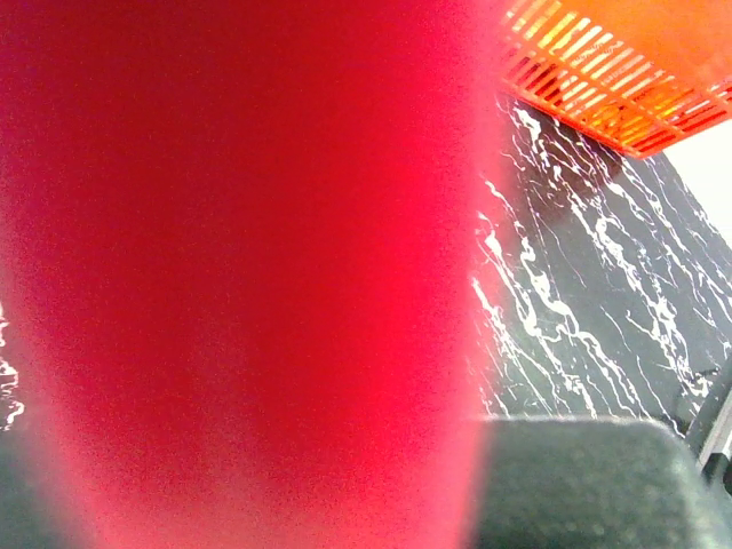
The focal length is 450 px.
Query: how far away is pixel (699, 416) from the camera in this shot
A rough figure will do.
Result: Roughly 0.45 meters
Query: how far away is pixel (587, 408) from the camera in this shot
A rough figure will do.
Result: Roughly 0.38 meters
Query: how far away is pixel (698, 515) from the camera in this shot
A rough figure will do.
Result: Roughly 0.03 meters
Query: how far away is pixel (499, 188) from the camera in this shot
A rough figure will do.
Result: Roughly 0.43 meters
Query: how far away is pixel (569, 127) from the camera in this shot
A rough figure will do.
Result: Roughly 0.53 meters
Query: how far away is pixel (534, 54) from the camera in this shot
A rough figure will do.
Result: Roughly 0.43 meters
